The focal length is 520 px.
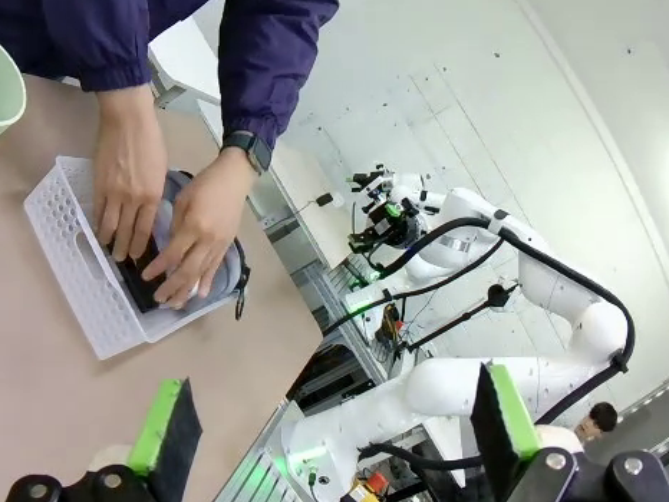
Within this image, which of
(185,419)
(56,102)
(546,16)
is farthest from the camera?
(546,16)

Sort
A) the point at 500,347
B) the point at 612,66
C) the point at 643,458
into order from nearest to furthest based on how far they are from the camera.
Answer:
the point at 643,458
the point at 612,66
the point at 500,347

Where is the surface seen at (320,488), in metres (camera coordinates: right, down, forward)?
(-0.023, 0.475, 0.964)

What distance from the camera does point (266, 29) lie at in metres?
0.65

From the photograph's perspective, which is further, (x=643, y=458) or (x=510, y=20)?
(x=510, y=20)

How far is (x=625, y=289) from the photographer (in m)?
2.89

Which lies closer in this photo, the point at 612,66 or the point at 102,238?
the point at 102,238

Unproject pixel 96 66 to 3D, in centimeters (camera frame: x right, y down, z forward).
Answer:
(-22.5, -17.6, 43.7)

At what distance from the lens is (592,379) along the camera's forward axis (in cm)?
82.3

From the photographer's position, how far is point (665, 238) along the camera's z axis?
2.69m

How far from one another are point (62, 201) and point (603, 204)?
10.146ft

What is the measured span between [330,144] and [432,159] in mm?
611

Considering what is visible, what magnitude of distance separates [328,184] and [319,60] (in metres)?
0.99

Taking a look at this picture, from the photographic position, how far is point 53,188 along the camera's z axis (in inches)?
18.34

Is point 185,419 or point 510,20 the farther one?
point 510,20

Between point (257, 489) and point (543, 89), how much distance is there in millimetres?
2860

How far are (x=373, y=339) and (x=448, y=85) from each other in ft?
5.59

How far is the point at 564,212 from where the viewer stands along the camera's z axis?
291.9cm

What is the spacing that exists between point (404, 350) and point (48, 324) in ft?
6.45

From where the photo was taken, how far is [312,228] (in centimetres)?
185.3

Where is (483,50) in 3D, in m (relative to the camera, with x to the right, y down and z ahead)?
(0.914, -1.209, 2.908)

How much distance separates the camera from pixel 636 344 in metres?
2.90

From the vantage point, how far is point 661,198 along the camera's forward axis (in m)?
2.54
